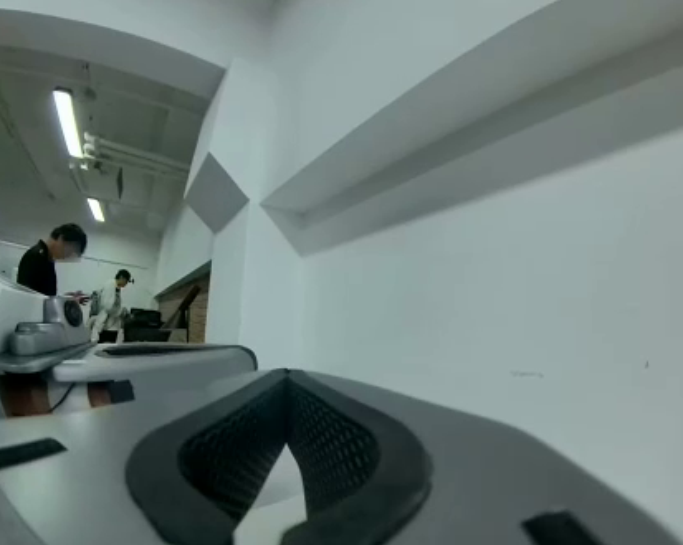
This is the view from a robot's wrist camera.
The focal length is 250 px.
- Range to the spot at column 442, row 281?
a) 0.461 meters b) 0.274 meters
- a
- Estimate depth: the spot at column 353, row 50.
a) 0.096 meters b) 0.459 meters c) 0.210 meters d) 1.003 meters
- b
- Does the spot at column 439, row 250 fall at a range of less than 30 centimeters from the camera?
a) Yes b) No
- b
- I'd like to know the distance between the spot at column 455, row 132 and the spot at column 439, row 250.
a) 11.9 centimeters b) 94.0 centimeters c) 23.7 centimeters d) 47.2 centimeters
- c
